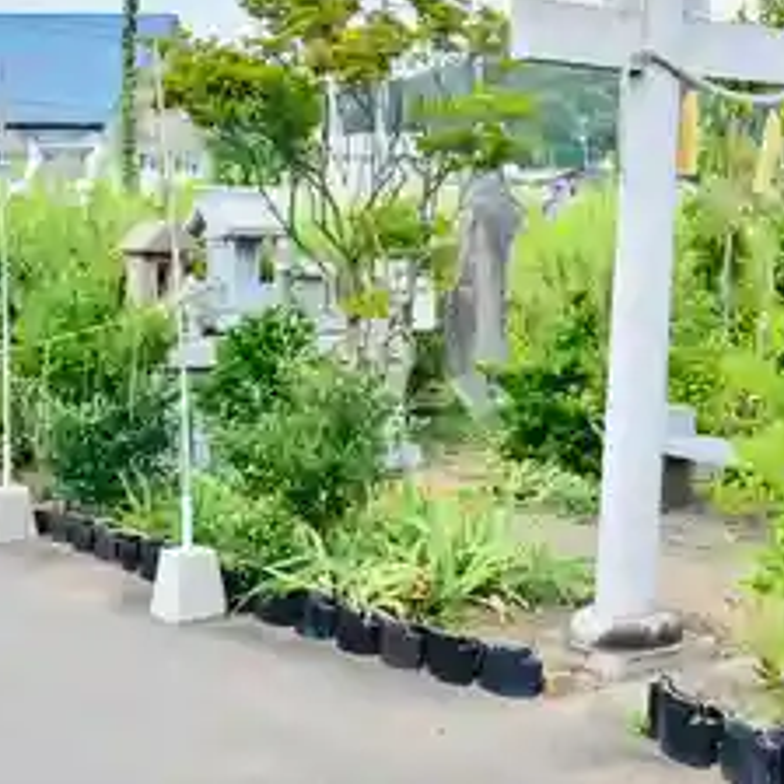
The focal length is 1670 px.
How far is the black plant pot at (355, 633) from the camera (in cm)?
471.9
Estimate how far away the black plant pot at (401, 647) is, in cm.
457.4
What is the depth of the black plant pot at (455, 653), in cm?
442.2
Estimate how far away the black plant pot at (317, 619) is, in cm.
487.7
